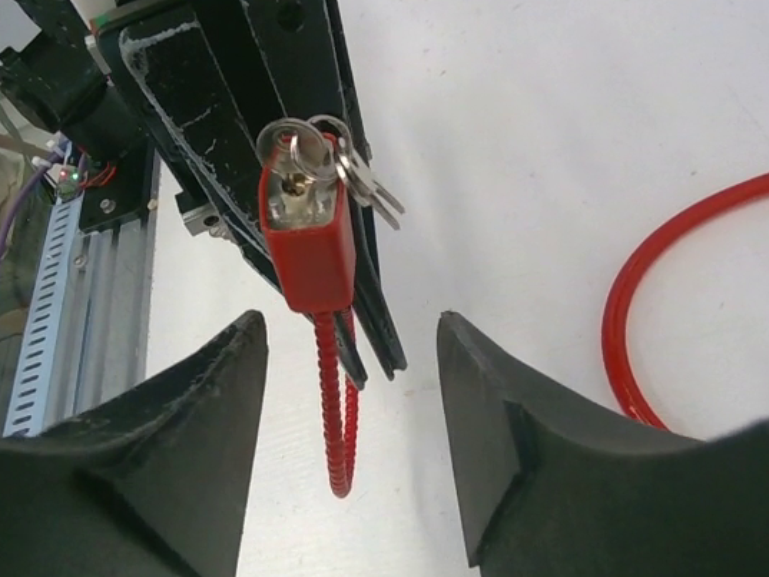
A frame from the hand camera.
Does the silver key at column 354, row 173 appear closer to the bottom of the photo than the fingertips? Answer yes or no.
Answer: No.
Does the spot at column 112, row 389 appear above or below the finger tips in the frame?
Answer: Below.
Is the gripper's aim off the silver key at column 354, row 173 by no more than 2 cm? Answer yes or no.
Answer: No.
